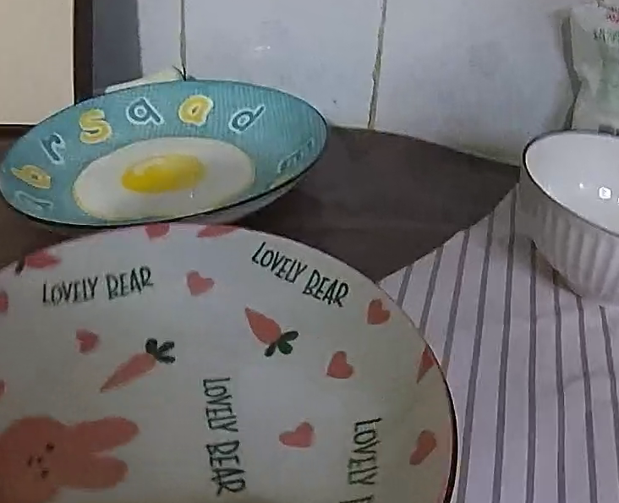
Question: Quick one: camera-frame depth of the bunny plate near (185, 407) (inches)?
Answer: About 8.1in

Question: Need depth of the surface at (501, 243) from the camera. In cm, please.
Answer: About 33.5cm

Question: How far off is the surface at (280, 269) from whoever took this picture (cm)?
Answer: About 22.6cm

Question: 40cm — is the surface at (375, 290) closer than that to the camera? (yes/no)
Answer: Yes

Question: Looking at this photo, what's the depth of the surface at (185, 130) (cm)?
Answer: About 43.2cm

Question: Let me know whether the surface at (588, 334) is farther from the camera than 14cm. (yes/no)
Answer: Yes

